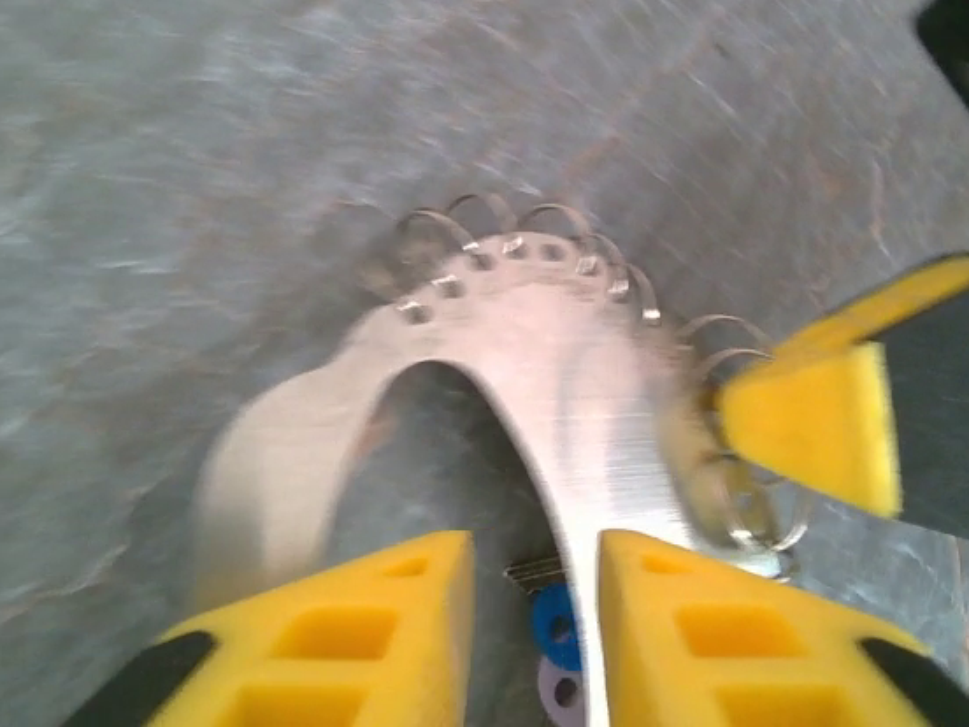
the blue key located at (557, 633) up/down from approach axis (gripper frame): down by 6.7 cm
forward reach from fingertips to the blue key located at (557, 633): 4.3 cm
